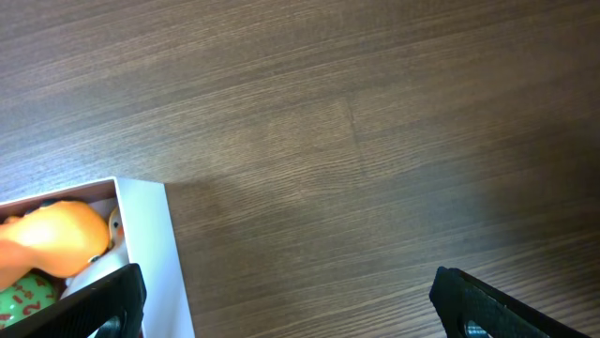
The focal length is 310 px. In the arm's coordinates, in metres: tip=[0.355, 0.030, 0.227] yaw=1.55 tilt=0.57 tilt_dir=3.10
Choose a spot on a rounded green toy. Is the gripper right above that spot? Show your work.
Rounded green toy: pixel (28, 296)
Spot straight below the gripper: (295, 230)
Error right in the image ≈ -0.236 m
Error up in the image ≈ -0.056 m
Image right, in the arm's axes = (cos(yaw), sin(yaw)) = (cos(1.55), sin(1.55)) = (0.021, 1.000)
Image up, in the arm's axes = (-sin(yaw), cos(yaw)) = (-1.000, 0.021)
Move = error right × image right + error up × image up = -0.236 × (0.021, 1.000) + (-0.056) × (-1.000, 0.021) = (0.051, -0.237) m
New position = tip + move = (0.355, 0.030) + (0.051, -0.237) = (0.406, -0.207) m
Distance to move = √(0.051² + (-0.237)²) = 0.242 m
Lined up (within 0.02 m)? 0.242 ≥ 0.02, so no
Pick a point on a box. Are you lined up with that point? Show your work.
Box: pixel (138, 196)
Spot straight below the gripper: (295, 230)
Error right in the image ≈ -0.141 m
Error up in the image ≈ 0.032 m
Image right, in the arm's axes = (cos(yaw), sin(yaw)) = (cos(1.55), sin(1.55)) = (0.021, 1.000)
Image up, in the arm's axes = (-sin(yaw), cos(yaw)) = (-1.000, 0.021)
Move = error right × image right + error up × image up = -0.141 × (0.021, 1.000) + 0.032 × (-1.000, 0.021) = (-0.035, -0.140) m
New position = tip + move = (0.355, 0.030) + (-0.035, -0.140) = (0.320, -0.110) m
Distance to move = √((-0.035)² + (-0.140)²) = 0.144 m
Lined up (within 0.02 m)? 0.144 ≥ 0.02, so no
